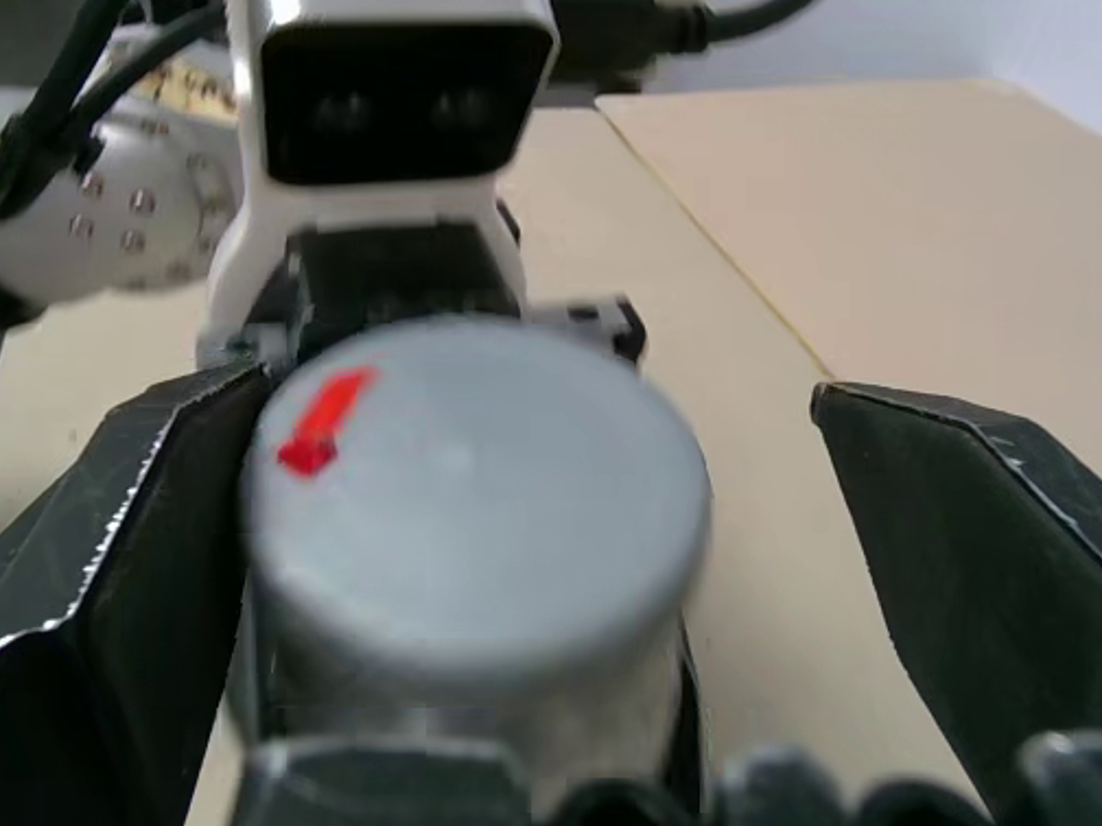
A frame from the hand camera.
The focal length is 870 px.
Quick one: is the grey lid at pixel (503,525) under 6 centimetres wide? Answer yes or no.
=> Yes
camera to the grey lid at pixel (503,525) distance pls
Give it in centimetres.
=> I'd say 7.9 centimetres.
